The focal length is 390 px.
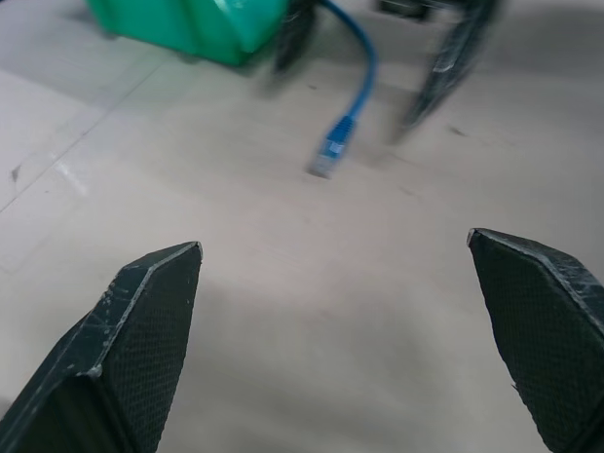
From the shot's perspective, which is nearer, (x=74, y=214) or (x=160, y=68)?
(x=74, y=214)

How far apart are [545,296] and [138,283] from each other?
7.4cm

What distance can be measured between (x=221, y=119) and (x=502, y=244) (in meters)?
0.175

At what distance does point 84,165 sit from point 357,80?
16.1 centimetres

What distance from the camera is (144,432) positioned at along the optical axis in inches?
2.57

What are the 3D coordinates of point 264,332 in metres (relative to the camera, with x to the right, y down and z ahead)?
(-0.013, 0.038, 0.137)

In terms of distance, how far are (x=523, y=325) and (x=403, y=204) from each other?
0.099 metres

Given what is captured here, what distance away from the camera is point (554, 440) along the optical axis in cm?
6.6

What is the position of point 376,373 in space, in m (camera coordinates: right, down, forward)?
(0.024, 0.047, 0.123)

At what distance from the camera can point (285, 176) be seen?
0.618 feet

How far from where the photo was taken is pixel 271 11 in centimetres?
24.0

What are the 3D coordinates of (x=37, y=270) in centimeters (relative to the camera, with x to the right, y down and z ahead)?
(-11.9, 2.0, 17.1)

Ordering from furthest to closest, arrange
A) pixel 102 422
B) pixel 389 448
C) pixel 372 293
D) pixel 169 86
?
pixel 169 86, pixel 372 293, pixel 389 448, pixel 102 422

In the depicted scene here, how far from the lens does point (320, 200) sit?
0.178 m

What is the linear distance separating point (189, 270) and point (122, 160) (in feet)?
0.465

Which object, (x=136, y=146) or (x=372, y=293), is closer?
(x=372, y=293)

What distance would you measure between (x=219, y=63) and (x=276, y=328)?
191 mm

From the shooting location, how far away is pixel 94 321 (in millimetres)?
62

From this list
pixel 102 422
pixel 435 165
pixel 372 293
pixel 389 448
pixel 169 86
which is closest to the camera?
pixel 102 422

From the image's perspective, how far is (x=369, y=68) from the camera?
0.229 m

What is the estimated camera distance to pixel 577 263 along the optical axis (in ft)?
0.234

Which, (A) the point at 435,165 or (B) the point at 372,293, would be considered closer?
(B) the point at 372,293

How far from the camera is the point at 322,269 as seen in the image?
0.509ft
